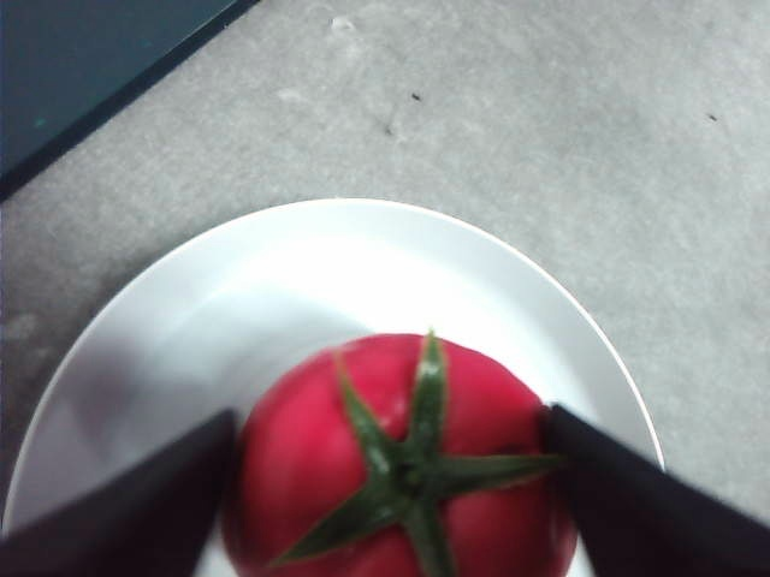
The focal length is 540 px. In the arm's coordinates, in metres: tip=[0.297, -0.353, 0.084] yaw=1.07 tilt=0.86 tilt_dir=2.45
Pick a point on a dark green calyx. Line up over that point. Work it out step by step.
Dark green calyx: pixel (412, 469)
Spot straight below the gripper: (398, 420)
Gap right in the picture: about -0.001 m
Gap up in the picture: about -0.013 m
Picture right, in the arm's axes = (cos(yaw), sin(yaw)) = (cos(1.07), sin(1.07)) = (0.480, 0.877)
Picture up, in the arm's axes = (-sin(yaw), cos(yaw)) = (-0.877, 0.480)
Move = gap right * picture right + gap up * picture up = -0.001 * (0.480, 0.877) + (-0.013) * (-0.877, 0.480) = (0.011, -0.007) m
Target = tip + move = (0.297, -0.353) + (0.011, -0.007) = (0.308, -0.360) m
Distance to move = sqrt(0.011^2 + (-0.007)^2) = 0.013 m
Lined up before the move (within 0.02 m)? 0.013 < 0.02, so yes
